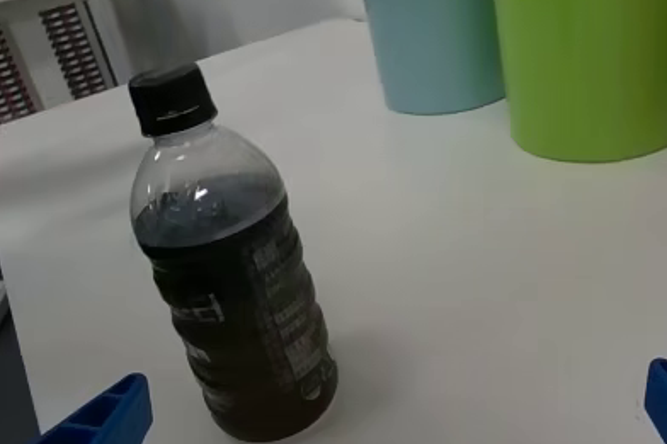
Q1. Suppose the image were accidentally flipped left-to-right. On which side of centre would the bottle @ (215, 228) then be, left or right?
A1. Right.

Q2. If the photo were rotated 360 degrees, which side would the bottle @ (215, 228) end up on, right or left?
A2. Left.

